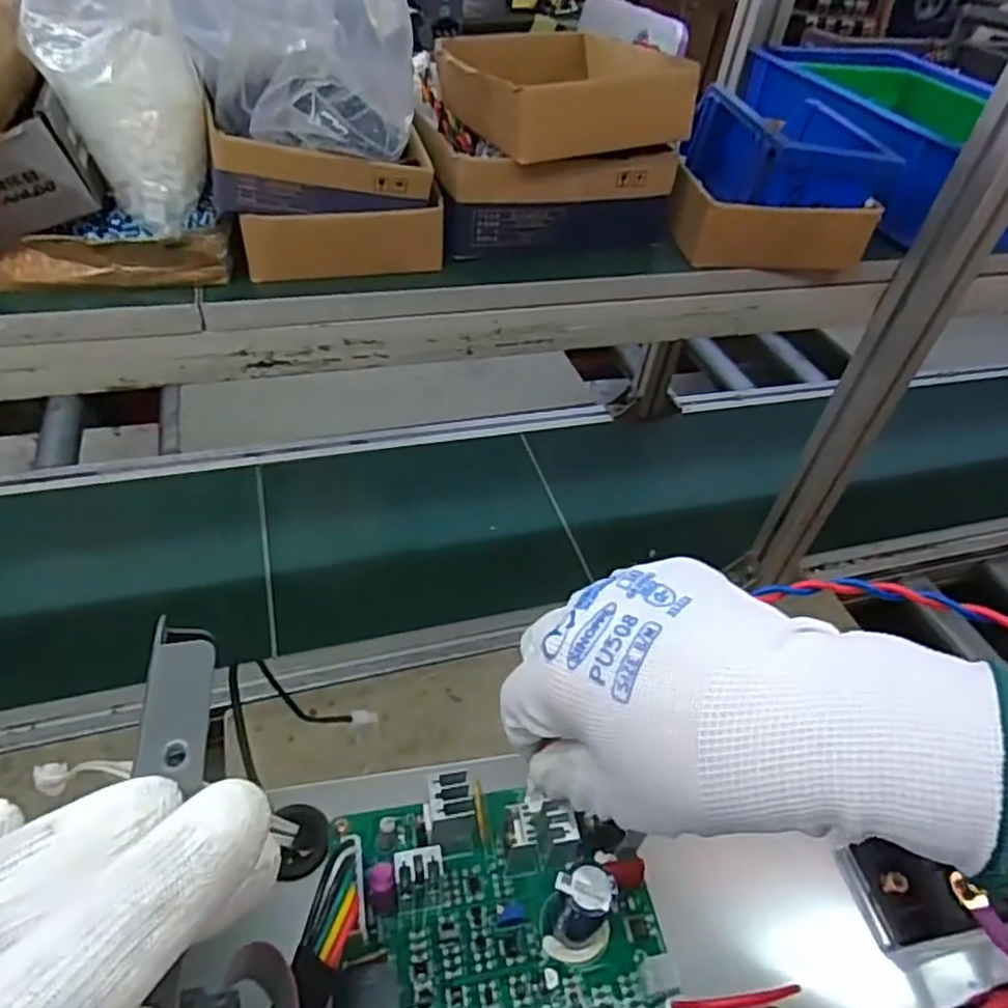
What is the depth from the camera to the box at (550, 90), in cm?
50.2
